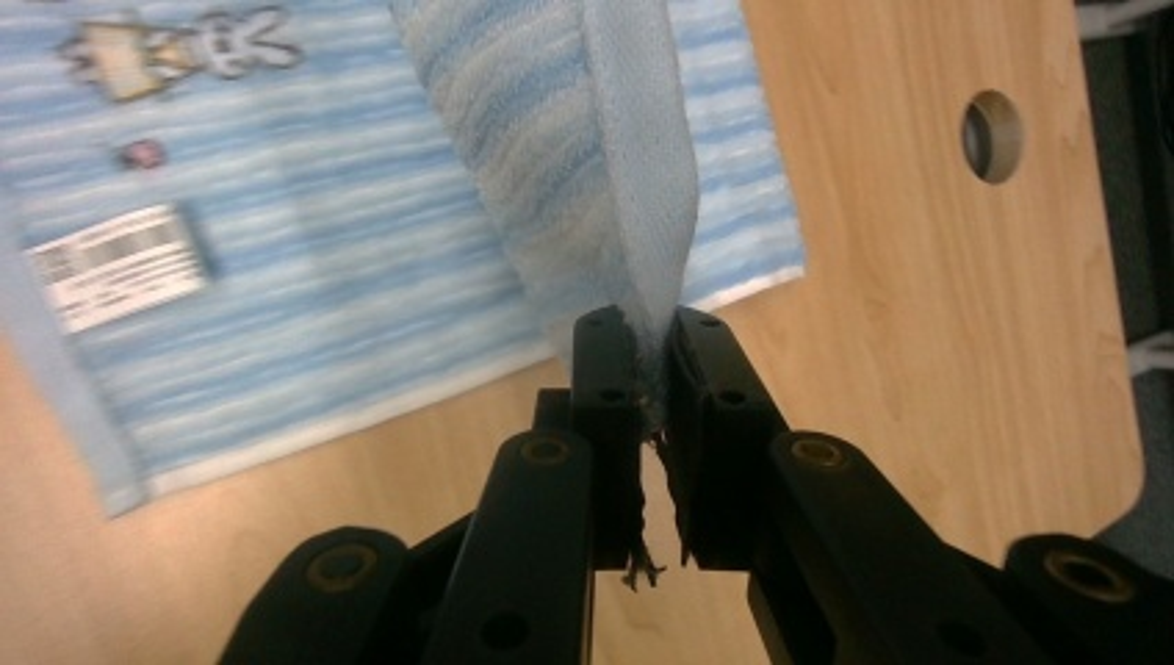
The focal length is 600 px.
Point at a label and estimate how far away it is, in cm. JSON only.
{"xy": [120, 261], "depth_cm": 18.1}
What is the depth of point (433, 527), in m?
0.22
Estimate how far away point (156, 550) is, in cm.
18.7
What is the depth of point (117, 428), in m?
0.18
